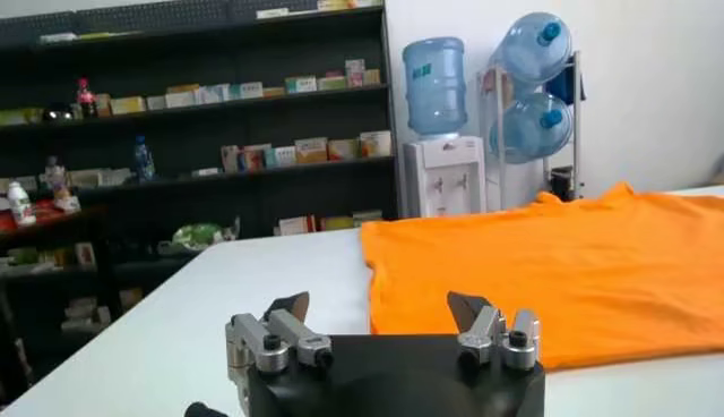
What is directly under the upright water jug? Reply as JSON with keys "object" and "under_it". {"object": "upright water jug", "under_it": "white water dispenser"}
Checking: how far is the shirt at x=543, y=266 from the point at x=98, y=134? ~2.16 meters
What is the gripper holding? The gripper isn't holding anything; its jaws are open and empty.
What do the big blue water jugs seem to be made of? They seem to be made of clear blue plastic.
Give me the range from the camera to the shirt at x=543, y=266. ~0.43 meters
